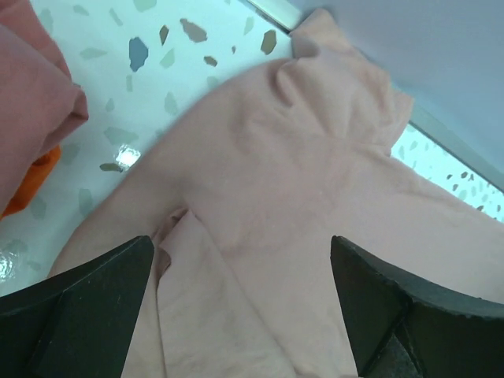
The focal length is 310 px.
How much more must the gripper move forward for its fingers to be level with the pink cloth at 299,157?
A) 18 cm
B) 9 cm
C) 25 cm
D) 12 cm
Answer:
D
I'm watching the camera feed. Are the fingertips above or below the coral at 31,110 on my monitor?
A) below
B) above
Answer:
A
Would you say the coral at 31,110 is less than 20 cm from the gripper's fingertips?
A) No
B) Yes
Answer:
B
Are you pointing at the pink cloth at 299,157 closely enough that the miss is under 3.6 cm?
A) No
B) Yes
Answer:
A
